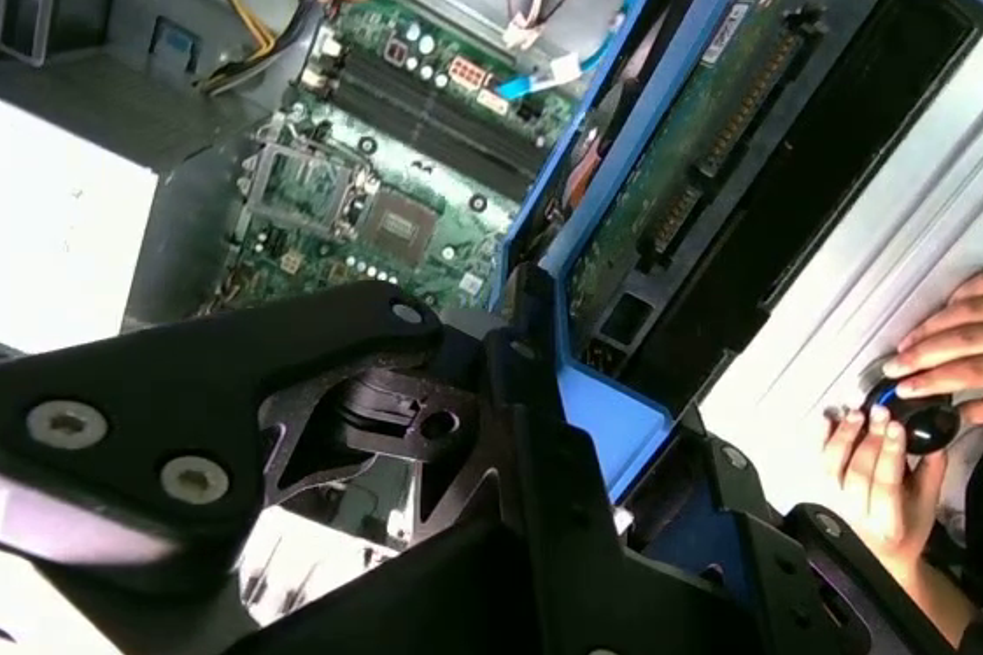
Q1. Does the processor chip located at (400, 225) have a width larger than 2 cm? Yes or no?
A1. yes

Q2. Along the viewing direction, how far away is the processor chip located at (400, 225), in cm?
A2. 44.4

